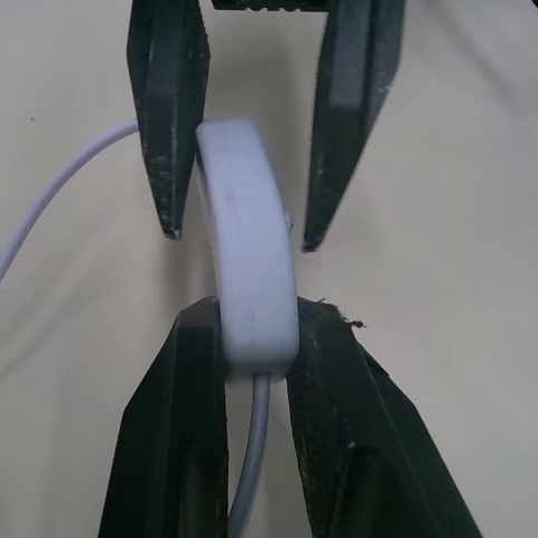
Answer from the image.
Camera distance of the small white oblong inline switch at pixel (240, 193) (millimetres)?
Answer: 84
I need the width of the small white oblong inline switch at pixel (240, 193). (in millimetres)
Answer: 13
